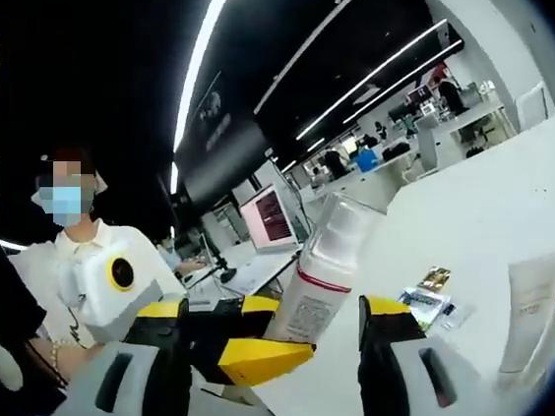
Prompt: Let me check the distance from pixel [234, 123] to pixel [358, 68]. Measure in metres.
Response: 4.43 m or so.

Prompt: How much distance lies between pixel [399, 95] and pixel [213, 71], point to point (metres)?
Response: Roughly 4.69 m.

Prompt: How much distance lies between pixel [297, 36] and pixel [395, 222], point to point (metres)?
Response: roughly 2.69 m

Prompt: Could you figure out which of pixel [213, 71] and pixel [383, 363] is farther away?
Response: Pixel [213, 71], by depth.

